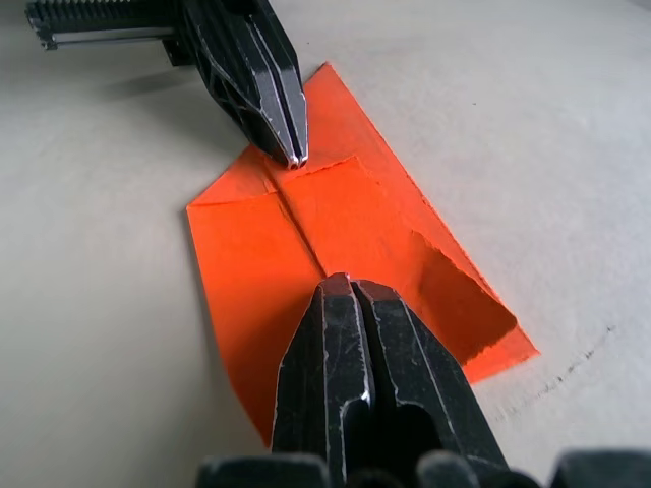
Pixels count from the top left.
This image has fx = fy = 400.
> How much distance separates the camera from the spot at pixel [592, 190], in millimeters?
133 millimeters.
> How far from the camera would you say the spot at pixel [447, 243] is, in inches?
4.6 inches.
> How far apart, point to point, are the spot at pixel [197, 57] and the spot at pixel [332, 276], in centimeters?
9.4 centimeters.
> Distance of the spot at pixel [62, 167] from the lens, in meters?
0.127 meters.
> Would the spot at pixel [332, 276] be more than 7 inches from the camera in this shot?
No.
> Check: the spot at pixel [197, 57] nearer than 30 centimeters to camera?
Yes.
